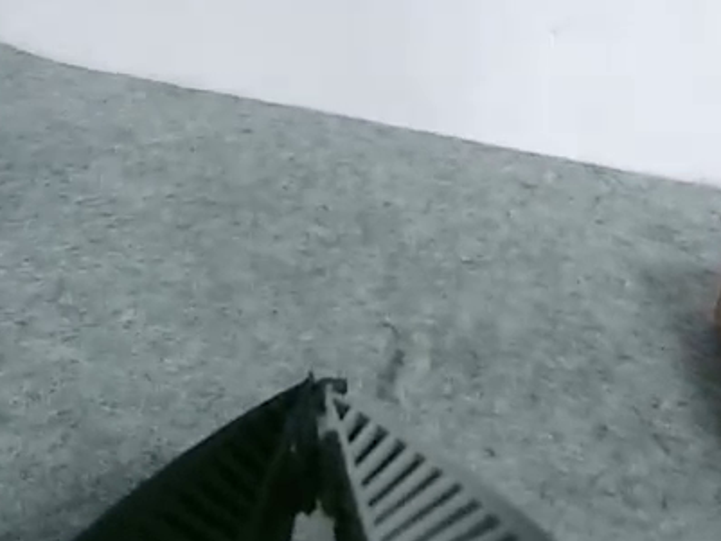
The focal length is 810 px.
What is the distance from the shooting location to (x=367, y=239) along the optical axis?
1.185 ft

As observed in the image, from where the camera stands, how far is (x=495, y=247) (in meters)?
0.366

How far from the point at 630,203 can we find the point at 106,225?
25.1 cm

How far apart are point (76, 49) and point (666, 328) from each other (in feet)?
1.180

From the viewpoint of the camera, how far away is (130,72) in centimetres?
47.7

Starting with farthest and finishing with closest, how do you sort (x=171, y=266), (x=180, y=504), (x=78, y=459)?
1. (x=171, y=266)
2. (x=78, y=459)
3. (x=180, y=504)

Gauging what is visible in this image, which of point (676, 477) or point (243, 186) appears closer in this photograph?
point (676, 477)

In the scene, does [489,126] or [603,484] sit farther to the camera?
[489,126]

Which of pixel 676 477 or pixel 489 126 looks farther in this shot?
pixel 489 126

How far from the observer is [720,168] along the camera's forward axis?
1.399 feet

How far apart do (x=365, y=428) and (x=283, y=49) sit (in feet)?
1.178

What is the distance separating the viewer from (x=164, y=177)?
15.31 inches

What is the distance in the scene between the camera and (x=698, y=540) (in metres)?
0.249

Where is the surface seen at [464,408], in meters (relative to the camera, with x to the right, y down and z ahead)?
(0.036, 0.048, 0.283)

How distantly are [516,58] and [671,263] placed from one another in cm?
13.1

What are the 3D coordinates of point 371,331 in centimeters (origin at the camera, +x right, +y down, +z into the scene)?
(0.4, 2.4, 31.1)

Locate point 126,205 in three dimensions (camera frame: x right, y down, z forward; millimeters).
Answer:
(-106, -29, 366)

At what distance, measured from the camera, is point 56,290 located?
12.34 inches

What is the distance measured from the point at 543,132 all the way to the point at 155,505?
373mm

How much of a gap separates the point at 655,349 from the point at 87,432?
0.697 ft

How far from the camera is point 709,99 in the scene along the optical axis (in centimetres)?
40.8

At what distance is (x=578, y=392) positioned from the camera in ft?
0.969

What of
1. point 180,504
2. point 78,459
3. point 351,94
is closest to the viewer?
point 180,504
